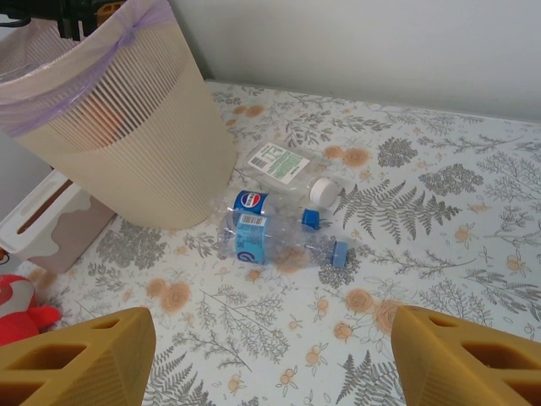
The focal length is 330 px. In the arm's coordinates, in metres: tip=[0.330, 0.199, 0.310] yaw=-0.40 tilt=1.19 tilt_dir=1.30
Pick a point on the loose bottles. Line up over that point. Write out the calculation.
Loose bottles: pixel (279, 237)
Where the gripper would land: below the picture
Error right in the picture ≈ -0.071 m
Error up in the picture ≈ 0.208 m
Picture right, in the arm's axes = (cos(yaw), sin(yaw)) = (cos(-0.40), sin(-0.40)) = (0.921, -0.389)
Picture up, in the arm's axes = (-sin(yaw), cos(yaw)) = (0.389, 0.921)
Move = error right * picture right + error up * picture up = -0.071 * (0.921, -0.389) + 0.208 * (0.389, 0.921) = (0.016, 0.219) m
New position = tip + move = (0.330, 0.199) + (0.016, 0.219) = (0.346, 0.418) m
Distance to move = sqrt(0.016^2 + 0.219^2) = 0.220 m
Lined up before moving (within 0.02 m)? 0.220 >= 0.02, so no
